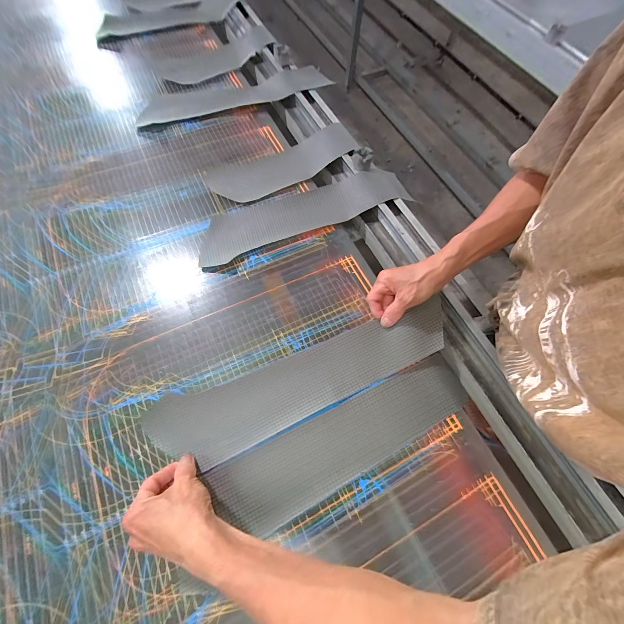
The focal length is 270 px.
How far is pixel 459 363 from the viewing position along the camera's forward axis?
44.6cm

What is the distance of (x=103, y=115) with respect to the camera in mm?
641

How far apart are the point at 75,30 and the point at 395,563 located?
1.786m

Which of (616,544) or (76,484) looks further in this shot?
(76,484)

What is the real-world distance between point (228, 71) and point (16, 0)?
2.471 feet

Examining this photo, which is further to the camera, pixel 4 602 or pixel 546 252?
pixel 4 602

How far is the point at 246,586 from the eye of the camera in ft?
0.726

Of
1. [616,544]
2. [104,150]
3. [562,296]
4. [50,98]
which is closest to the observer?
[616,544]

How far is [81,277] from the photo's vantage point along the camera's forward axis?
464mm

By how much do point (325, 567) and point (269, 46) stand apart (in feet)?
3.409

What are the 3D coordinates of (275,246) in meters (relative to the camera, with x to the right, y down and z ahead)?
(-0.068, -0.123, 0.502)

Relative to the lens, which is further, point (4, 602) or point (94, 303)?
point (94, 303)

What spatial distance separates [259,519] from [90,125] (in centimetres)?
86.5

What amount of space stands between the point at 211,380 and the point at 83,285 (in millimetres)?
284

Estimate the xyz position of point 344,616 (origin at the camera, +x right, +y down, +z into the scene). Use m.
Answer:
(0.024, 0.225, 0.199)

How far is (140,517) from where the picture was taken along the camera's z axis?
276 mm

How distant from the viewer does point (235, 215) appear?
0.522m

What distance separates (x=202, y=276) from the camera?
0.474 meters

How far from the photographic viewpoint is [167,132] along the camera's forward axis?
2.003ft

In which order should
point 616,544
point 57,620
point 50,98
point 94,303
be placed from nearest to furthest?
point 616,544 → point 57,620 → point 94,303 → point 50,98

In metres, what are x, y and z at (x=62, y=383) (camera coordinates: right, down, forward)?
(-0.367, 0.105, 0.396)

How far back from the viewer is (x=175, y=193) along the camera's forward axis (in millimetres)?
545

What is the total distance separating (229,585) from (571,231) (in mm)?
410
